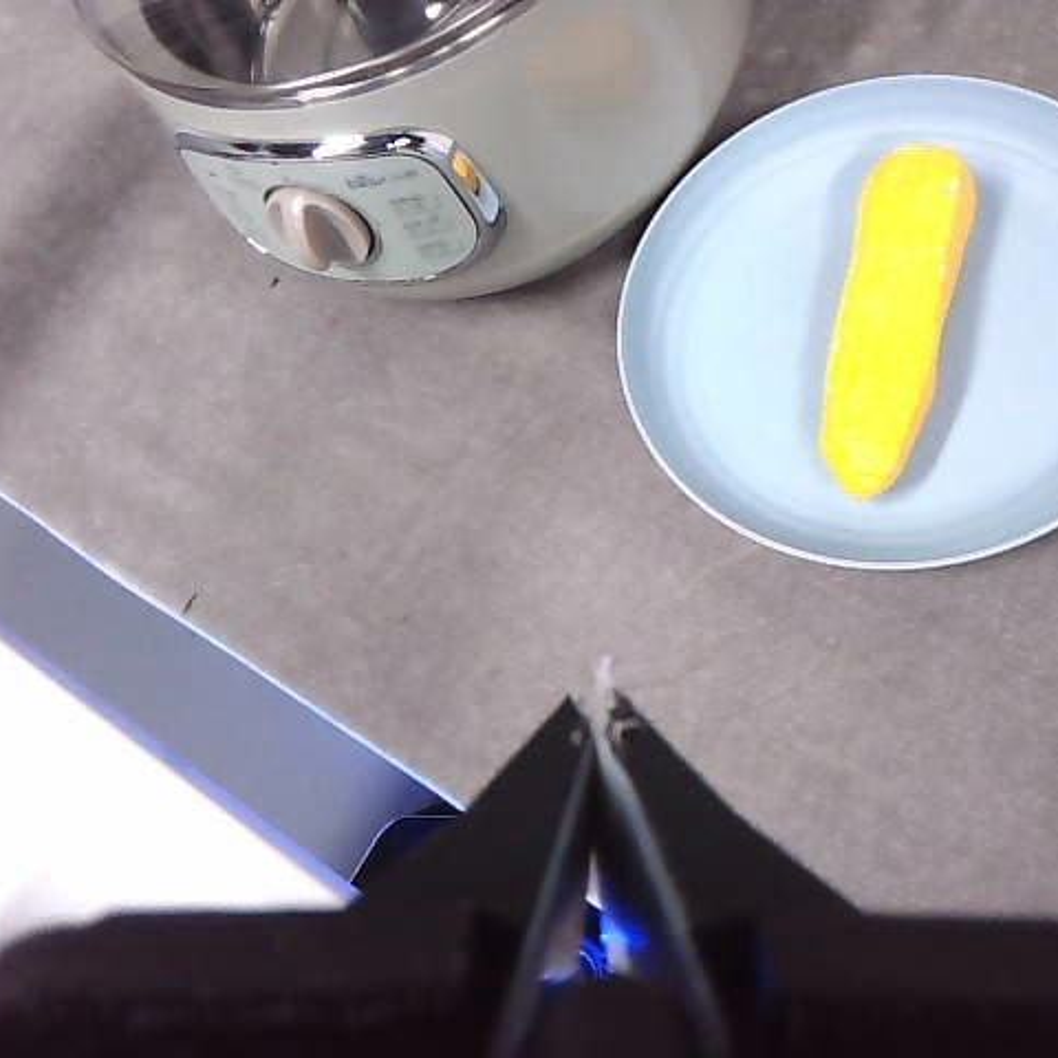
Turning the picture a quarter turn counterclockwise, is the corn then above or below the knob?
Above.

Were the lid and the corn swapped, would the camera then see the lid to the right or left of the corn?
Right.

Looking from the bottom of the picture upward, is the knob seen later than the lid?
No.

